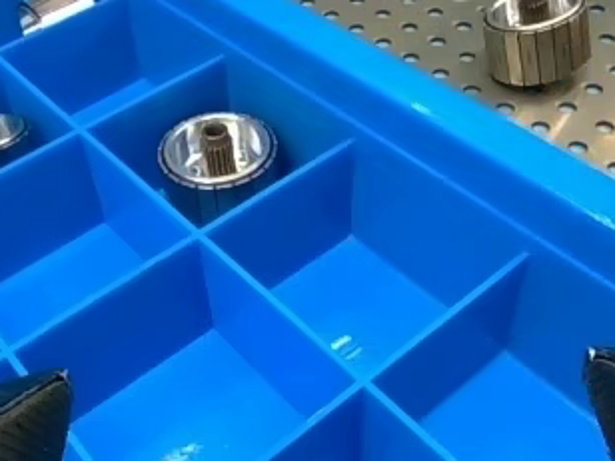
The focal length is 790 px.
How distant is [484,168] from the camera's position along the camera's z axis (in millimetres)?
188

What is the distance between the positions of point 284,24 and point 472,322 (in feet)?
0.328

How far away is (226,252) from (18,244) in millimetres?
71

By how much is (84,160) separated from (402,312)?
0.106m

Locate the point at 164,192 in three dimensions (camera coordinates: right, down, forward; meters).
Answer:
(-0.046, -0.012, 0.254)

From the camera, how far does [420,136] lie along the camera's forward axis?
20.1 cm

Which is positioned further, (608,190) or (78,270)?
(78,270)

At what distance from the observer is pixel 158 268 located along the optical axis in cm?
20.4

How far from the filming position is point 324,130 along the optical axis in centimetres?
23.2

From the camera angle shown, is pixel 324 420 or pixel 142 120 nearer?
pixel 324 420

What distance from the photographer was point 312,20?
0.232 meters

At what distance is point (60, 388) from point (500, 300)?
125 millimetres

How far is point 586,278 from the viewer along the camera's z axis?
6.86 inches

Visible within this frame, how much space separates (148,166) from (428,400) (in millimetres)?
117

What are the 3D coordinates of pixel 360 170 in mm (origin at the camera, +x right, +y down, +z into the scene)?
(15, -17, 228)

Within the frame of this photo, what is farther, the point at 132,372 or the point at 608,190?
the point at 132,372

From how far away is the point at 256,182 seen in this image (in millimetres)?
235

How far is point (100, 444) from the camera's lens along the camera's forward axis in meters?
0.207

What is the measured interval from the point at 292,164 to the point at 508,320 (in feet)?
0.275

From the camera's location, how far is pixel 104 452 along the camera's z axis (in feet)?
0.676

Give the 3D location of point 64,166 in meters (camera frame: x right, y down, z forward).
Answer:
(-0.074, -0.019, 0.237)
